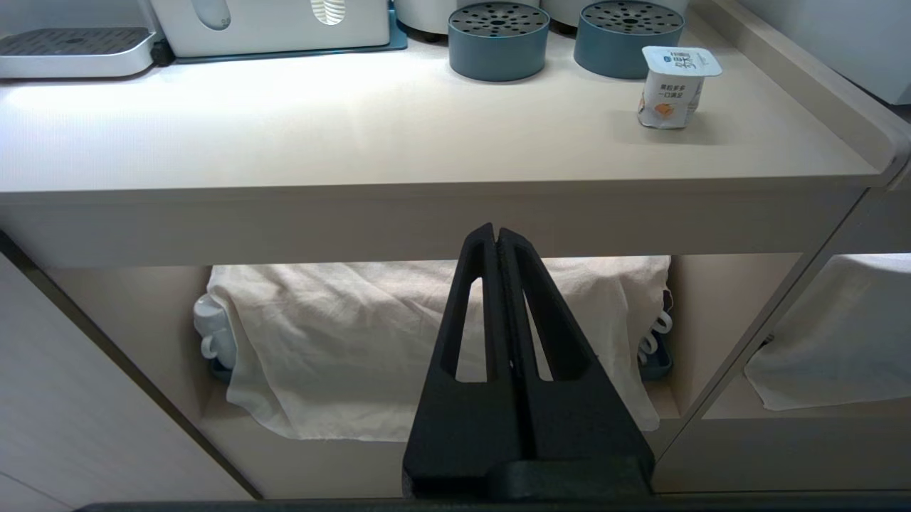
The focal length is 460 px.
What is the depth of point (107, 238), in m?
0.445
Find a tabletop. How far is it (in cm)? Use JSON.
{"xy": [356, 135], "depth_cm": 45.8}
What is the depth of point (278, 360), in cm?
76.0
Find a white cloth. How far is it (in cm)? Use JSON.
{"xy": [341, 342], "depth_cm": 75.5}
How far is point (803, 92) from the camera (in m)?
0.485
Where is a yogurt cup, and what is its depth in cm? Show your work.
Position in the image: (675, 85)
Opposite edges: (677, 128), (683, 47)
Span in the image = sqrt((683 - 677)**2 + (128 - 47)**2) = 81 px
True span ~ 7.3 cm
Depth = focal length * true span / span in the image = 460 * 7.3 / 81 = 41.5 cm
